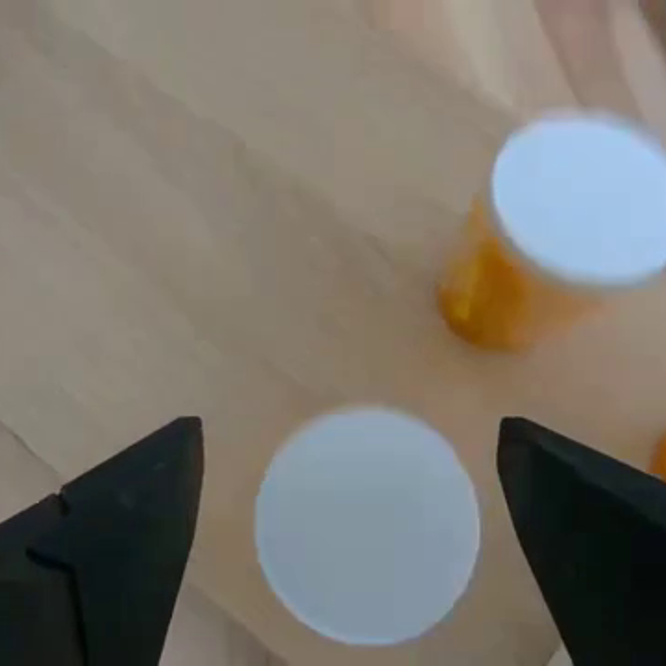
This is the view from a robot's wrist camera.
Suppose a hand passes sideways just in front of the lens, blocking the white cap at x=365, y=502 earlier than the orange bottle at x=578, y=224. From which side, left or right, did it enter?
left
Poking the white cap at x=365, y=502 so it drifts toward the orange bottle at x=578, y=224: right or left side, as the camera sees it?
left
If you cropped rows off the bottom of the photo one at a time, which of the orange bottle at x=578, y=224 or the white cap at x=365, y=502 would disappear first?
the white cap
